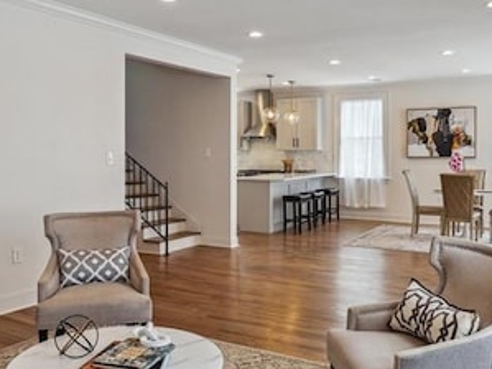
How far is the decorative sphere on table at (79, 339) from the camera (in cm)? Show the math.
Edges: (54, 337), (98, 337)
Real span ~ 20.0 cm
Apparent span = 98 - 54 = 44 px
Focal length ~ 540 px
Distance from the camera = focal length * real span / apparent span = 540 * 20.0 / 44 = 245.5 cm
